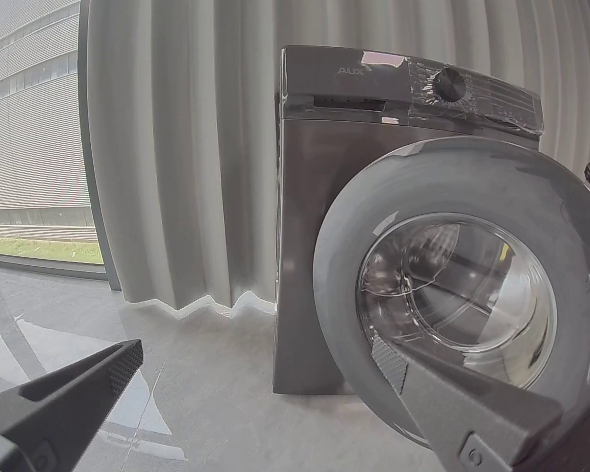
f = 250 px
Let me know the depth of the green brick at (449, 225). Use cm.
No green brick in this image.
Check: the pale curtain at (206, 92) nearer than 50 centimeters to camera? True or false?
False.
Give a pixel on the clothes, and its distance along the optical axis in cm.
Can't see any clothes.
